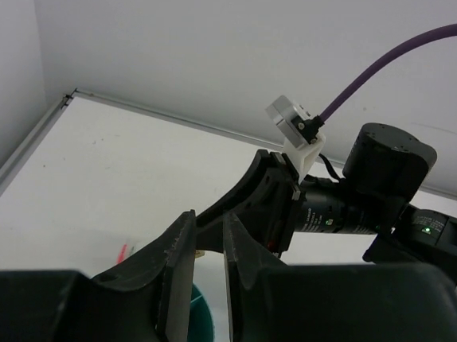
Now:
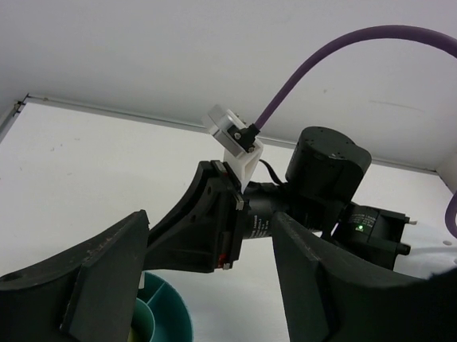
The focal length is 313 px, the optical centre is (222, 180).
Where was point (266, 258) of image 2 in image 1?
hidden
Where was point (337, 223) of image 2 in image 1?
moved
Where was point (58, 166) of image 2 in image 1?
[98, 160]
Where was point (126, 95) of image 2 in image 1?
[167, 96]
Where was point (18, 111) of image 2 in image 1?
[66, 104]
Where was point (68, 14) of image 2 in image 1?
[122, 17]
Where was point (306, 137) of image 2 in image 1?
moved
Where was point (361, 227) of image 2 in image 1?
moved
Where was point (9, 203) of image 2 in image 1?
[52, 190]
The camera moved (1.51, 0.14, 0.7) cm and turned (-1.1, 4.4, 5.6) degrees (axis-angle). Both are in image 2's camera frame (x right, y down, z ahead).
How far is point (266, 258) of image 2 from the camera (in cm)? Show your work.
Match in image 1: hidden, so can't triangulate
Estimated depth ~ 53.5 cm
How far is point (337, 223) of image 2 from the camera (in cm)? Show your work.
Match in image 1: it moved, so can't triangulate
Estimated depth ~ 32.3 cm
